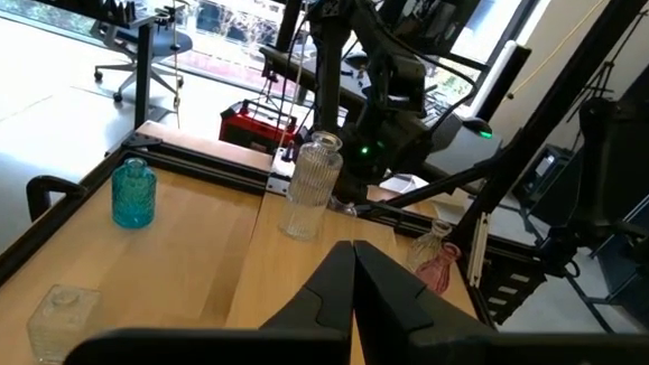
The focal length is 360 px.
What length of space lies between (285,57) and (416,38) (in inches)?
15.48

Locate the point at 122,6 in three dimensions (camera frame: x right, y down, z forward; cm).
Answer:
(-93.3, -81.5, 165.8)

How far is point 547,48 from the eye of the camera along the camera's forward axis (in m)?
2.830

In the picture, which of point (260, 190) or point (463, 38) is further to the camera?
point (463, 38)

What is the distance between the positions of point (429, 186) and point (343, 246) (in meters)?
0.669

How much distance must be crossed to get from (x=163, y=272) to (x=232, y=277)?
0.101m

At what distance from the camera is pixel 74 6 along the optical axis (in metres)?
1.643

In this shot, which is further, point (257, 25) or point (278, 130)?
point (257, 25)

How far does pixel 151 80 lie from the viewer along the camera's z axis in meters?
2.783

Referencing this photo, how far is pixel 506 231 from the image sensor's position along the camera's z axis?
2.625 meters

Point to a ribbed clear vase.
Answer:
[313, 188]

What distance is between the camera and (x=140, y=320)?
1.483 feet

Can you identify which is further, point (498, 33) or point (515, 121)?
point (498, 33)

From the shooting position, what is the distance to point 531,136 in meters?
0.661

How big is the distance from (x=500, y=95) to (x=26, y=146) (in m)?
2.833

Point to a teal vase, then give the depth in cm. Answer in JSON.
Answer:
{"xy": [133, 194], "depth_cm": 54.8}

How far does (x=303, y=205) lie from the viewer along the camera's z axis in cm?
42.8

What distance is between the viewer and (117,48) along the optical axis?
8.346 ft

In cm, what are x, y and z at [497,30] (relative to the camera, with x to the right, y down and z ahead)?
(146.0, -128.6, 312.4)
